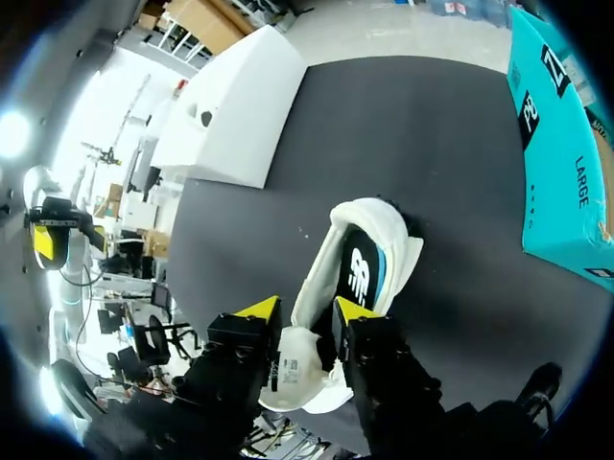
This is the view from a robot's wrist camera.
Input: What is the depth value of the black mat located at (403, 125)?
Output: 23.6 cm.
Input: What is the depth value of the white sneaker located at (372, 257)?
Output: 15.4 cm.
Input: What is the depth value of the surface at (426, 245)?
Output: 20.7 cm.
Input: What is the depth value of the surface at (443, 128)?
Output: 20.5 cm.
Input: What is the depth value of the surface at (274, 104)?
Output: 31.5 cm.
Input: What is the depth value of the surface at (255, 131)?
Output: 30.0 cm.
